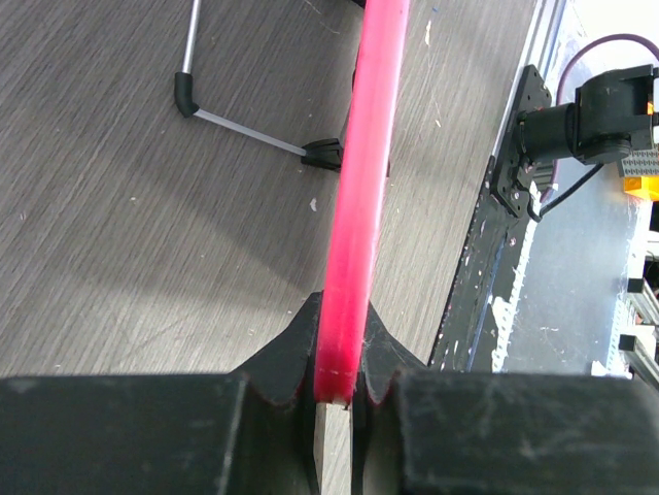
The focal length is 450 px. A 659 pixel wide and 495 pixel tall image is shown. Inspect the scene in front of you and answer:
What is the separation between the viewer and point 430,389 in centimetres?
3.4

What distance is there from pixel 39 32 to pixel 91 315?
148mm

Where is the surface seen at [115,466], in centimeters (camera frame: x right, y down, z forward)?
(-1.5, 1.5, 3.1)

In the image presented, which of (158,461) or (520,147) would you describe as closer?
(158,461)

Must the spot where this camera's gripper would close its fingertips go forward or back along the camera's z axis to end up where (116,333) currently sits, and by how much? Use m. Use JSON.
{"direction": "forward", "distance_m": 0.102}

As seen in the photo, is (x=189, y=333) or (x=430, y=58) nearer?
(x=189, y=333)

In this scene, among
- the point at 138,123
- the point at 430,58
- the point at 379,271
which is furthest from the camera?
the point at 430,58

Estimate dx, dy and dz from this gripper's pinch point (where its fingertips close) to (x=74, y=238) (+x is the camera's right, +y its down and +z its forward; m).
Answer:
(-0.137, -0.023, 0.089)

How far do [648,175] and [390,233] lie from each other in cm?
64.7

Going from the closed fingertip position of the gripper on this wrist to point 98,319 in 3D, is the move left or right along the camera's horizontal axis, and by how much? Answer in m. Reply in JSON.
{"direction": "left", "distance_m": 0.128}

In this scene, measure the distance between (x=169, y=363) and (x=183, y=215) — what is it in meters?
0.090

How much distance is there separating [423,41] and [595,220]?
1.567 feet

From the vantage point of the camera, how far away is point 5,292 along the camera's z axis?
0.719 feet

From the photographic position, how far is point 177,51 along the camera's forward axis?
0.904 ft

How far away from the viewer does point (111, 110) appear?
251 mm

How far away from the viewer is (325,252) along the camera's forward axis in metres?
0.349

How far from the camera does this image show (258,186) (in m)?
0.312

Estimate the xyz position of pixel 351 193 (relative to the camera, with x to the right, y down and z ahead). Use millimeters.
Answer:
(4, -9, 75)

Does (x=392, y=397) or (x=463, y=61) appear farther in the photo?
(x=463, y=61)

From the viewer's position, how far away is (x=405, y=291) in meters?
0.409

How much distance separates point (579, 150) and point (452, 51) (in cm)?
17.7

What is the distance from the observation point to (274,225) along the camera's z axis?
32.0cm

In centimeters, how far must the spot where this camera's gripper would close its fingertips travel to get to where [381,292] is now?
24.4

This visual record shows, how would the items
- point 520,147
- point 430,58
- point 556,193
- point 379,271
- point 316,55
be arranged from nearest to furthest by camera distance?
1. point 316,55
2. point 379,271
3. point 430,58
4. point 520,147
5. point 556,193

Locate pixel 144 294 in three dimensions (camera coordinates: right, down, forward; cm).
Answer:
(-10.7, 2.7, 26.1)

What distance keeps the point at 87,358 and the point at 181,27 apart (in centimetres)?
20.3

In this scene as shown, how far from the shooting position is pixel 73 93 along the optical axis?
9.41 inches
